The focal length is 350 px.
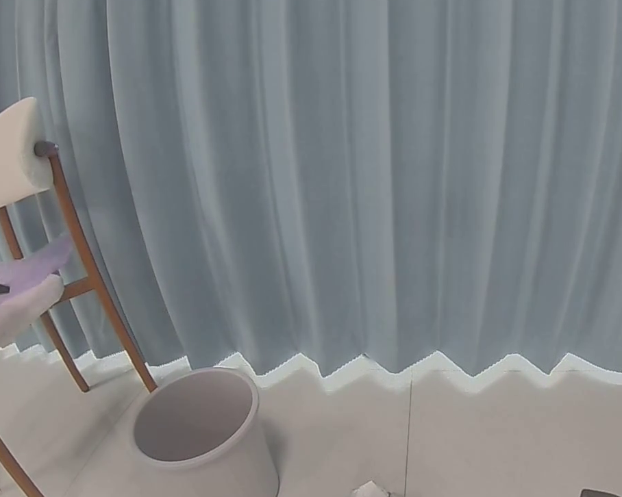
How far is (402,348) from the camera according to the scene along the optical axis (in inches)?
32.07

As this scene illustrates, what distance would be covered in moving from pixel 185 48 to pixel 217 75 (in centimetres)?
12.7

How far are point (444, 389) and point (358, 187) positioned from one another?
1.706 ft

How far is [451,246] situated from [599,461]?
57.2 centimetres

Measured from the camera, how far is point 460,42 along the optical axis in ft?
2.004

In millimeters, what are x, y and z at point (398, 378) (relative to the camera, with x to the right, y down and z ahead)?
(216, 331, 846)

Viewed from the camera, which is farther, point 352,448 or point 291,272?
point 291,272

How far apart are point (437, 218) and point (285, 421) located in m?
0.587

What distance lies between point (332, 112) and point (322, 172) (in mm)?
126

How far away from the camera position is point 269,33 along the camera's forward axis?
0.695m

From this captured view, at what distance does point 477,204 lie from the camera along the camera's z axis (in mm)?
659

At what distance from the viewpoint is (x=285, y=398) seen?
863 mm

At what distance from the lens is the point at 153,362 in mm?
1048

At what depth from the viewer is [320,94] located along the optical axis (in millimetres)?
719

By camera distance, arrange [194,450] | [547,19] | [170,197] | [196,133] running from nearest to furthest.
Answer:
1. [547,19]
2. [194,450]
3. [196,133]
4. [170,197]

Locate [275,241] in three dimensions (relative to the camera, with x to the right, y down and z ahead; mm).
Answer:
(-88, -16, 897)

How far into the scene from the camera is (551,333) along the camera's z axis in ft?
2.264

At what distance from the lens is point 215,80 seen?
0.743 metres

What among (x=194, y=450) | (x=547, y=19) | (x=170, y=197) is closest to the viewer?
(x=547, y=19)

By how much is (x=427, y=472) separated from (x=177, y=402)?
50.5 centimetres

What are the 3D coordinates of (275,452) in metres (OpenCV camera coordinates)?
(-0.098, 0.434, 0.702)

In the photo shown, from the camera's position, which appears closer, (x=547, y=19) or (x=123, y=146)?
(x=547, y=19)

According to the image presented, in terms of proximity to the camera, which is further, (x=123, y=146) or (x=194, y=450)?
(x=123, y=146)
